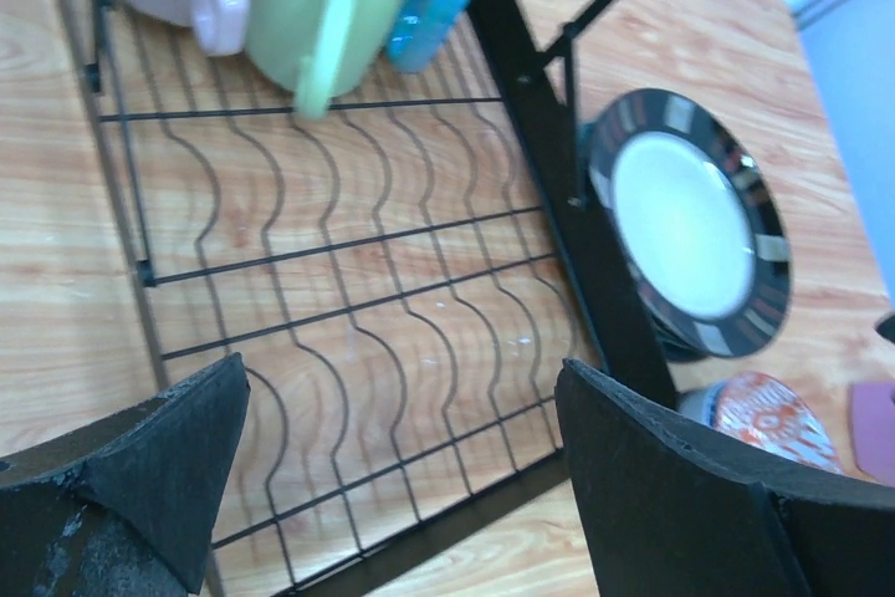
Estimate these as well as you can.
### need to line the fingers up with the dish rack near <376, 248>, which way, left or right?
left

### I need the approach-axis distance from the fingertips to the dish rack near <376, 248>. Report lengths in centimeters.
16.7 centimeters

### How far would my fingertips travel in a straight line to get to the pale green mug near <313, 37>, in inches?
8.4 inches

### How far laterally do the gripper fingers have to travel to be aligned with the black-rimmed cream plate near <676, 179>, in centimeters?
right: 22.5 centimeters

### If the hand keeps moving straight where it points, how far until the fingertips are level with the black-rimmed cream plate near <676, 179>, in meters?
0.280 meters

